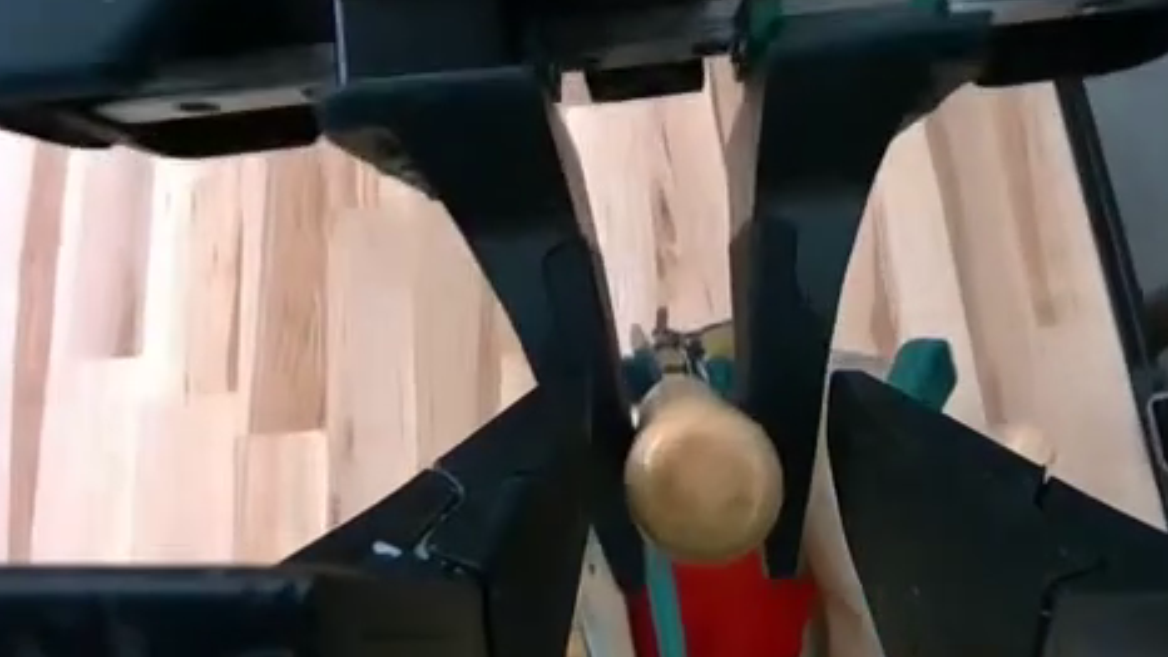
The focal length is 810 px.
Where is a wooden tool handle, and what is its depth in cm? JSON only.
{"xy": [700, 465], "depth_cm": 8.7}
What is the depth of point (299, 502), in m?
0.396
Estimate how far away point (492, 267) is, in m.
0.114
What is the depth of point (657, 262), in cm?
45.7
